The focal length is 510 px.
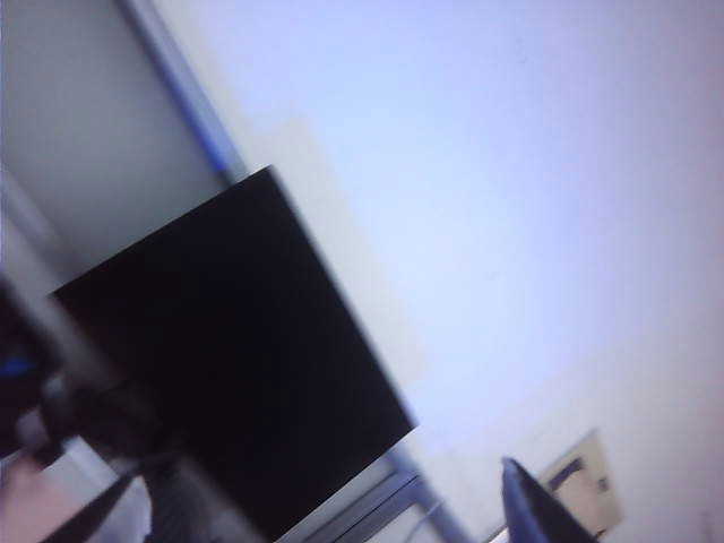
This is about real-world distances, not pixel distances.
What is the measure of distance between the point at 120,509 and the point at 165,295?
25.56 inches

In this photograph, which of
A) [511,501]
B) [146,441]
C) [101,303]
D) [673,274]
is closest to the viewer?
[511,501]

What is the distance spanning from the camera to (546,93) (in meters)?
0.978

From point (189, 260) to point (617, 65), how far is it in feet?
2.953

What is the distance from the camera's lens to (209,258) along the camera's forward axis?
2.294 ft

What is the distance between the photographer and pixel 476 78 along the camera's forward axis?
2.985 ft

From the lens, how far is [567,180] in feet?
3.461

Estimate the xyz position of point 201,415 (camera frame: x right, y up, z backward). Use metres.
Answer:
(-0.248, -0.209, -0.754)

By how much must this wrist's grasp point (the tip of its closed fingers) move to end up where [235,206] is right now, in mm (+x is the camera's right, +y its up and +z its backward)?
(-174, 128, -600)

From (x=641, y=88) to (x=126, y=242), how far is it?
3.379ft

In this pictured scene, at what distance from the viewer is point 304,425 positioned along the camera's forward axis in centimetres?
82.6

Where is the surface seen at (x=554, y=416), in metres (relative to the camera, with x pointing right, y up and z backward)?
(0.441, -0.347, -1.242)

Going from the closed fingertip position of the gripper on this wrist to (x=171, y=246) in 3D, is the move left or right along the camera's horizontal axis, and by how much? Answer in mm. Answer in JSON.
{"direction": "left", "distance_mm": 253}

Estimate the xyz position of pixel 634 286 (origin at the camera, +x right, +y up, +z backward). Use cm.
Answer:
(62.2, -3.3, -122.3)

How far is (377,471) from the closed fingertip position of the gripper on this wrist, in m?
1.031

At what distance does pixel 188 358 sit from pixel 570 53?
2.841ft

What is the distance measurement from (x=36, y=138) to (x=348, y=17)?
18.63 inches

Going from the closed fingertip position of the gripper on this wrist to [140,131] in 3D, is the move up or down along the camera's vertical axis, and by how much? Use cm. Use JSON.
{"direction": "up", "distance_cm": 23.6}

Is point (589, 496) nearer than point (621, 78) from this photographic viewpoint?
No

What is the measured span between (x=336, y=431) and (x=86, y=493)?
37.0 cm

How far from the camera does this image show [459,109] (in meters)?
0.913

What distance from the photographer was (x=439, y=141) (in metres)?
0.914

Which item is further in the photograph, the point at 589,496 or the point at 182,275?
the point at 589,496

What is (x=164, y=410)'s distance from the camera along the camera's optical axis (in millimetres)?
731

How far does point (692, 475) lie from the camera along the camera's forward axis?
1.564 metres

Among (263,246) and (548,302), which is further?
(548,302)

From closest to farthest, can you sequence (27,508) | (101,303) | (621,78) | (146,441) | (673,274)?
(27,508) < (101,303) < (146,441) < (621,78) < (673,274)
